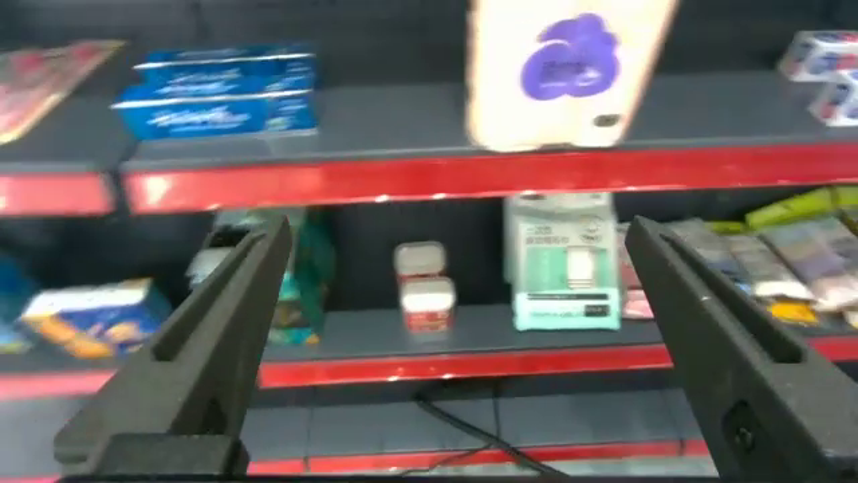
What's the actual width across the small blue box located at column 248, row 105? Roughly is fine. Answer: 5 cm.
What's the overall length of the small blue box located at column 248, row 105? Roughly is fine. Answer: 18 cm.
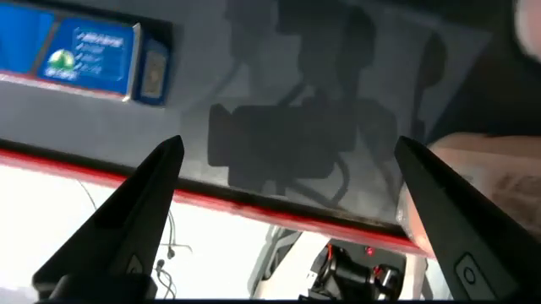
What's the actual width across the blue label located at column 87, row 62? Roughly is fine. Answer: 4 cm.
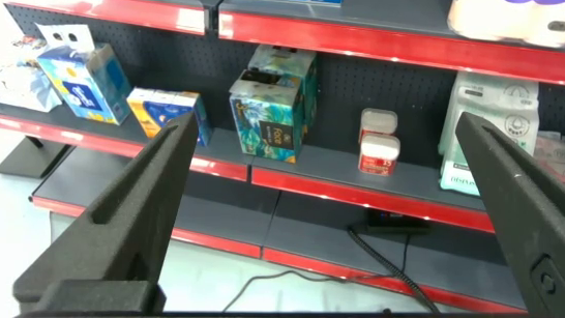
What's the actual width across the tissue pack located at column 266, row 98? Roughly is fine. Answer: 14 cm.
